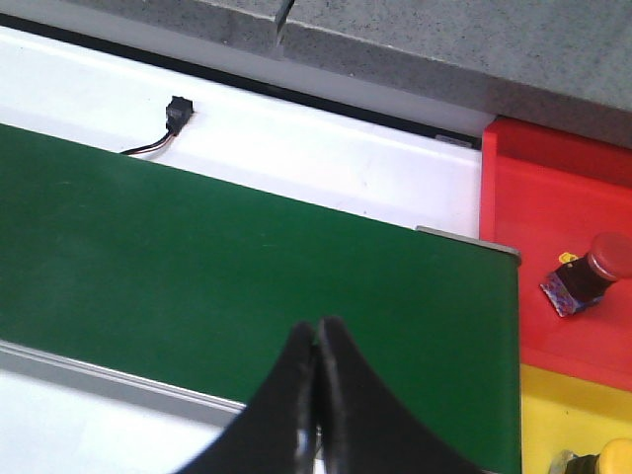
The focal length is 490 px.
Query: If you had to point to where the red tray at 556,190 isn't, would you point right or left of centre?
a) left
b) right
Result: a) left
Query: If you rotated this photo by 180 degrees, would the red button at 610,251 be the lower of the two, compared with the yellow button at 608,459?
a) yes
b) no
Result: a) yes
